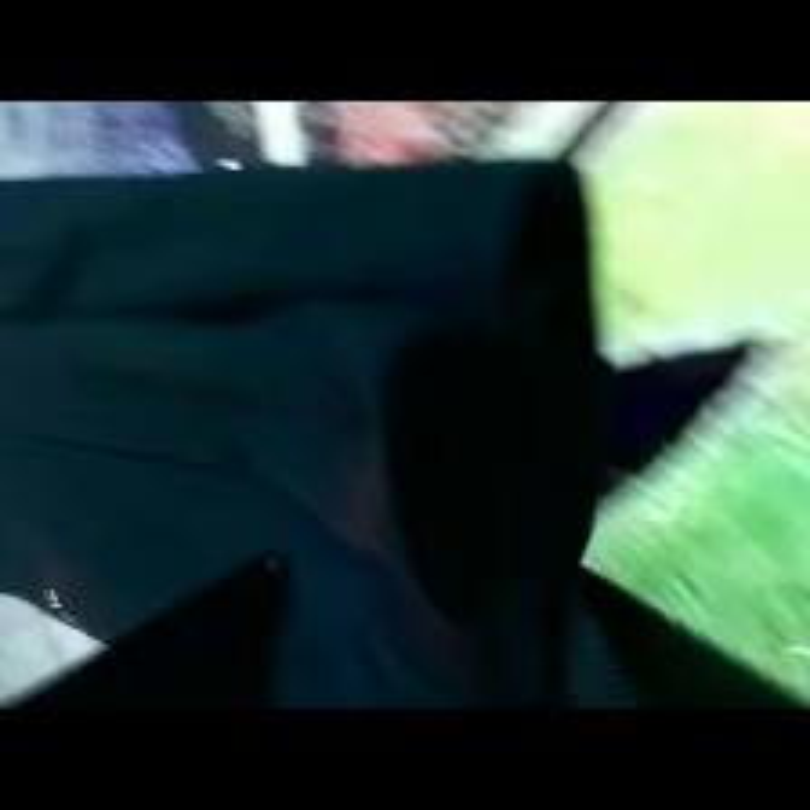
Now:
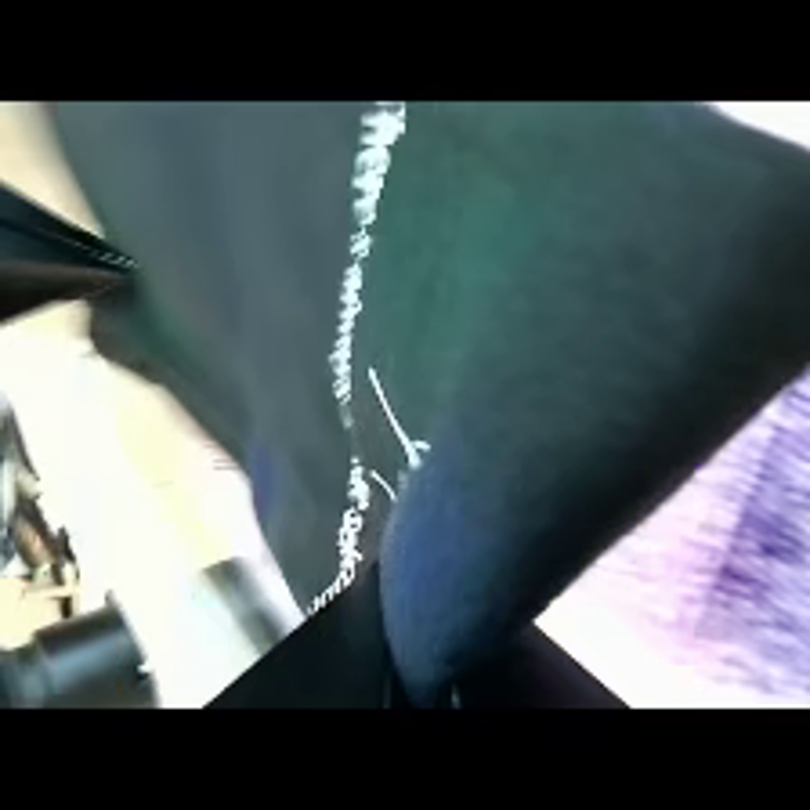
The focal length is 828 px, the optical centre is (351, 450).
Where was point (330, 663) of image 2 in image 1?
on the gripper
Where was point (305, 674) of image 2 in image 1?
on the gripper
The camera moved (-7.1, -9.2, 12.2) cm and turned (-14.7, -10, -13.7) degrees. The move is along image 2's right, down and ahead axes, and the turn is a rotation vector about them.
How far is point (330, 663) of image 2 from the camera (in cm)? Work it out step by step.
Same point in image 1: it moves with the camera, so can't triangulate
Depth ≈ 11.5 cm
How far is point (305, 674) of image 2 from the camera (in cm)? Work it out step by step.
Same point in image 1: it moves with the camera, so can't triangulate
Depth ≈ 11.2 cm
